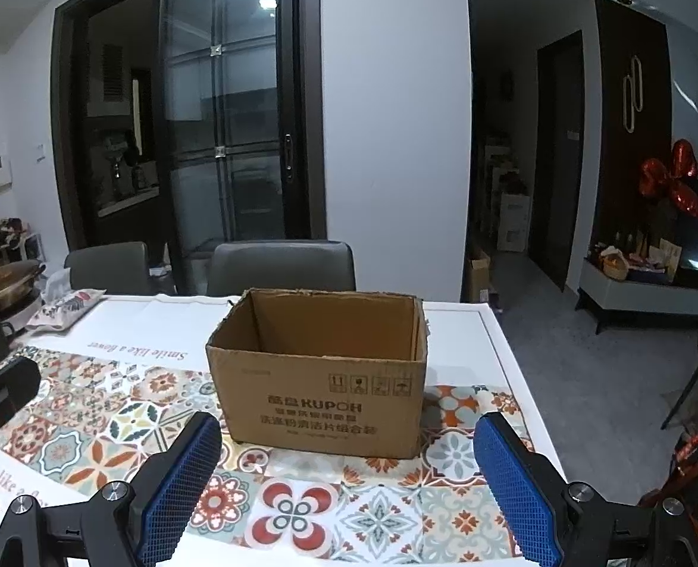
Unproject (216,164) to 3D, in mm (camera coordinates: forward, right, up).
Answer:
(1594, -619, 570)

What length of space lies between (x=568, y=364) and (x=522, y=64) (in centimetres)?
308.9

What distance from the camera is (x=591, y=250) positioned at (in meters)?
2.117

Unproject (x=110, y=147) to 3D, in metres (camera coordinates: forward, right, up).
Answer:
(2.534, -2.040, 1.217)

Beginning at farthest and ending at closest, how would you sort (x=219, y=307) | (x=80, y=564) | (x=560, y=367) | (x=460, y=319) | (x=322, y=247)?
(x=560, y=367), (x=322, y=247), (x=219, y=307), (x=460, y=319), (x=80, y=564)

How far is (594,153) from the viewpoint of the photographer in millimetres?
2000

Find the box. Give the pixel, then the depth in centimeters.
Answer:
[322,385], 35.9 centimeters

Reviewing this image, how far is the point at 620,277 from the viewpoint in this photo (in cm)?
180.8

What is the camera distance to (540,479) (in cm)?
7.3

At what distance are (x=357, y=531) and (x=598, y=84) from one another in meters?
2.730

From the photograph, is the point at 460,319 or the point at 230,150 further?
the point at 230,150

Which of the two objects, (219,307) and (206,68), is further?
(206,68)

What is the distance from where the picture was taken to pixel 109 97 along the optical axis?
2.151 m

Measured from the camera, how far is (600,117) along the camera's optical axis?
1844mm

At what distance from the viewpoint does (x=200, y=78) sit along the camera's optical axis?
1.431 metres

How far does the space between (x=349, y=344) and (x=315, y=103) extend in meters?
1.180

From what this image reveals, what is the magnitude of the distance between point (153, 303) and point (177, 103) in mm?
1181

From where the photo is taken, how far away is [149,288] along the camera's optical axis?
38.14 inches
